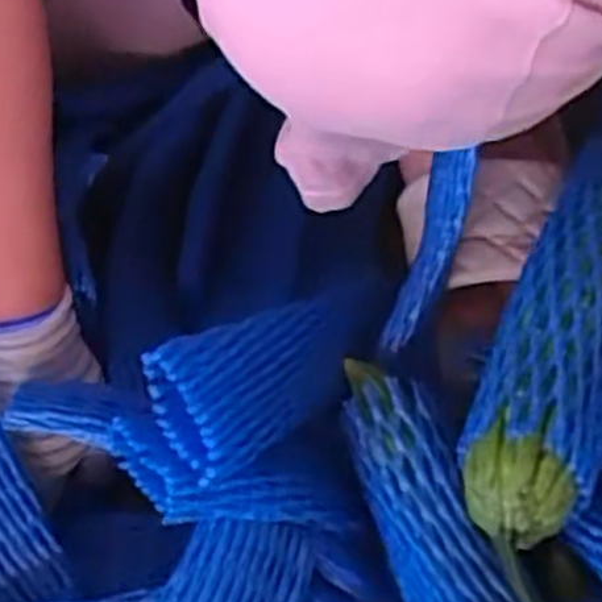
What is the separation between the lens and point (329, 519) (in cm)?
42.2

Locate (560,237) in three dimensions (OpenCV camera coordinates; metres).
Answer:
(0.122, -0.030, 0.458)

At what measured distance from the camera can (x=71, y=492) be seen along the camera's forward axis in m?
0.465

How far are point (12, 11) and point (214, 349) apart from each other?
0.485 ft

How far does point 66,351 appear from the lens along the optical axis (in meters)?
0.449

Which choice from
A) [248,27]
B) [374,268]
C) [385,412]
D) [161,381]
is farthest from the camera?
[374,268]

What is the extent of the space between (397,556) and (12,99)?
0.250 meters

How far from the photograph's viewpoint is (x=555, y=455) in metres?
0.392

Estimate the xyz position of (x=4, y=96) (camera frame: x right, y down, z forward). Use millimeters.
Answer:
(-111, -76, 347)

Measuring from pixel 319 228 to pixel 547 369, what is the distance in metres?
0.166

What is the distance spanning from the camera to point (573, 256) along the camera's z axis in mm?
446

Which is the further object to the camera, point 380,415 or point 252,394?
point 380,415

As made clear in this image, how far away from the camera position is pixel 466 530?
1.342 ft

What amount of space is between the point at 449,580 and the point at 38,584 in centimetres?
17.9

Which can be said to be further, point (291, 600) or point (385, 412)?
point (385, 412)

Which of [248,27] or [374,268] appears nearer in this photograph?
[248,27]

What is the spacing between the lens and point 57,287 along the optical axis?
43.0 centimetres

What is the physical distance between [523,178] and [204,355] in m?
0.252

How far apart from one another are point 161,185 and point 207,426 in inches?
9.05

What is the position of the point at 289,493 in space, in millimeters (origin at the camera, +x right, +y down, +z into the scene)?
(-5, 80, 398)

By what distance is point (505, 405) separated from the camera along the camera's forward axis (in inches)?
16.00

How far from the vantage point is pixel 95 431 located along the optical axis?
1.281 ft

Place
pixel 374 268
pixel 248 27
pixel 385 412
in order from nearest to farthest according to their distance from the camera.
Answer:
pixel 248 27 < pixel 385 412 < pixel 374 268
